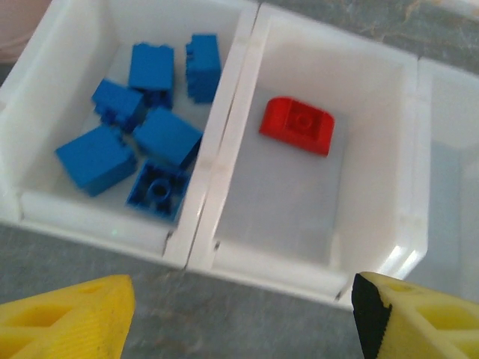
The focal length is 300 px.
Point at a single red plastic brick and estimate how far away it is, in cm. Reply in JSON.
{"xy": [297, 126], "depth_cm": 24.1}
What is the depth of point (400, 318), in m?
0.065
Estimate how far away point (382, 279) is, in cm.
8.3
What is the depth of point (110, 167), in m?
0.198
